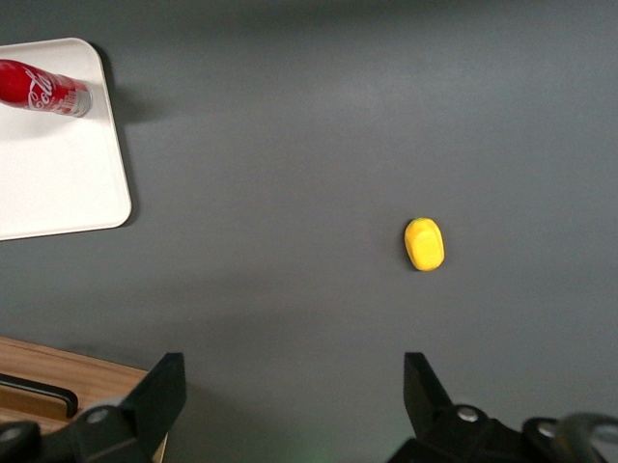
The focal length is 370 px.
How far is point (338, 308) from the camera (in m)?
0.592
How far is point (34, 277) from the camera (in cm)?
57.9
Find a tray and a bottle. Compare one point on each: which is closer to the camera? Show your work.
Tray: at (63, 180), depth ≈ 55.0 cm
Bottle: at (29, 87), depth ≈ 41.9 cm
Depths: 41.9 < 55.0
Closer: bottle
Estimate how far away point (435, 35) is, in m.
0.516
